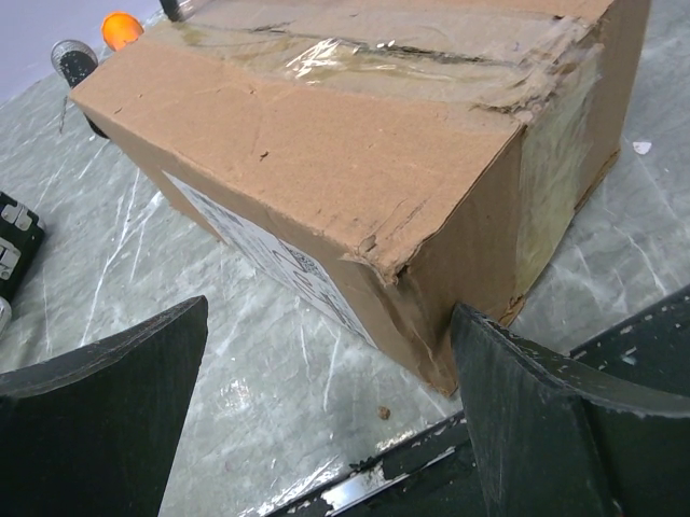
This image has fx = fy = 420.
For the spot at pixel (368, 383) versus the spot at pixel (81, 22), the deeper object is the spot at pixel (81, 22).
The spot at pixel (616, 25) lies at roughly 14.3 centimetres from the camera.
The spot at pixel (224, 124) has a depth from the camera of 17.3 centimetres.
